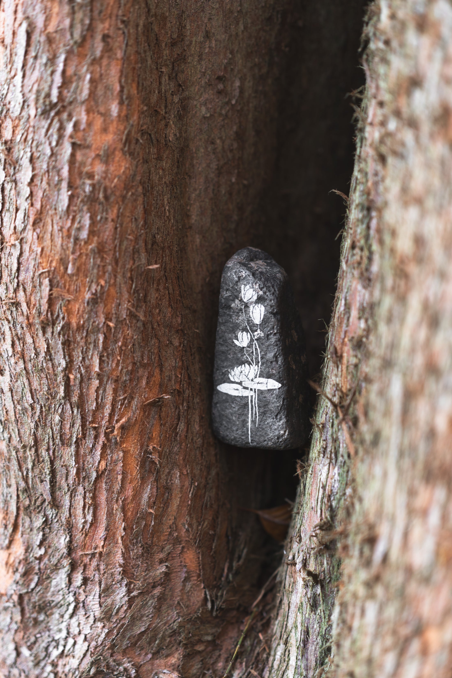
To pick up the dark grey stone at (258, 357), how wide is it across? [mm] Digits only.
57
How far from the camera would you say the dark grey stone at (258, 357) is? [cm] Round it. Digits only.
42
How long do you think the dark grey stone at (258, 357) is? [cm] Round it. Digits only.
13
